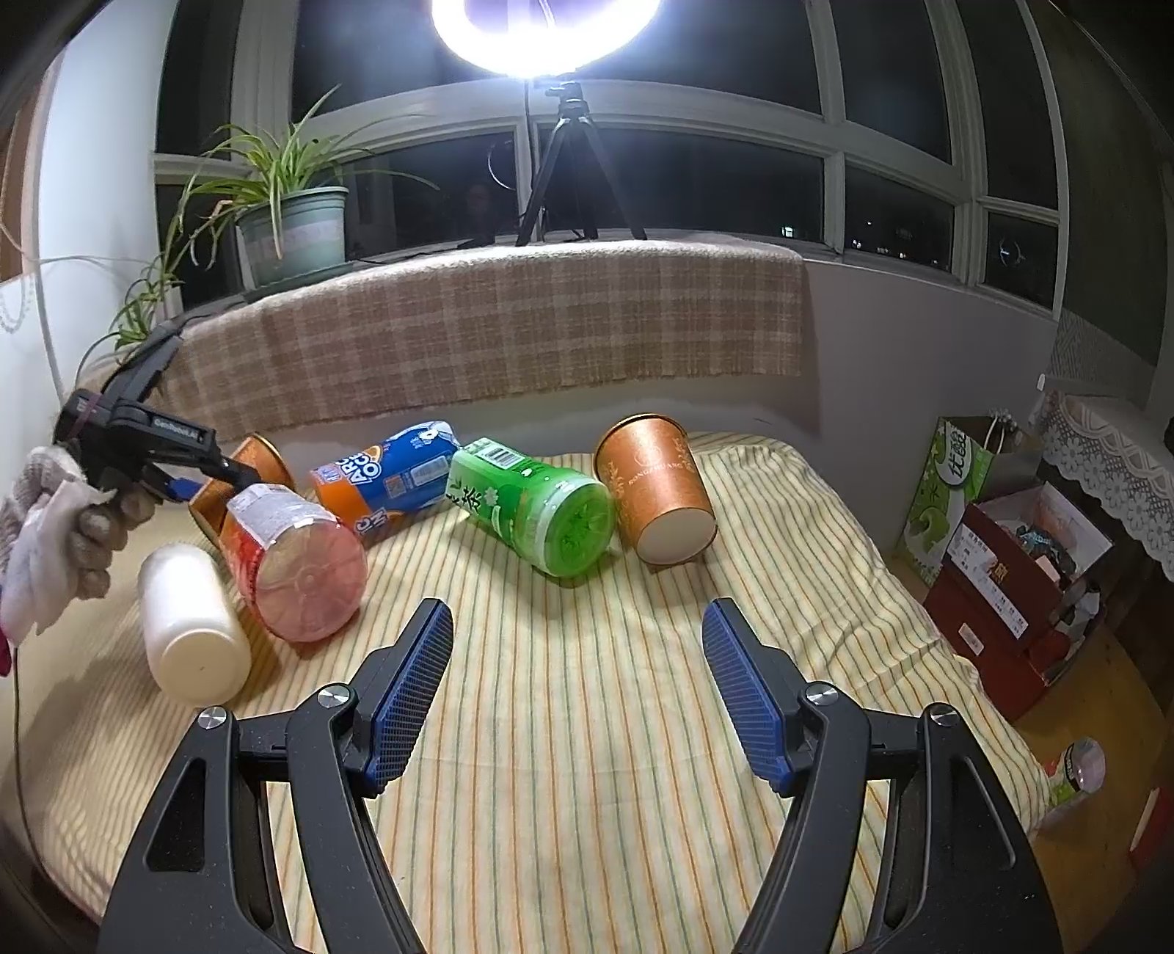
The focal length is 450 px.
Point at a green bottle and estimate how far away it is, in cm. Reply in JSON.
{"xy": [556, 514], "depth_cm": 25.2}
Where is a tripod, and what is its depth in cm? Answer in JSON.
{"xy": [577, 127], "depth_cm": 35.4}
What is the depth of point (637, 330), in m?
0.39
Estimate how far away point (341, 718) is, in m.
0.07
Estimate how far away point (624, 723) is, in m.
0.20
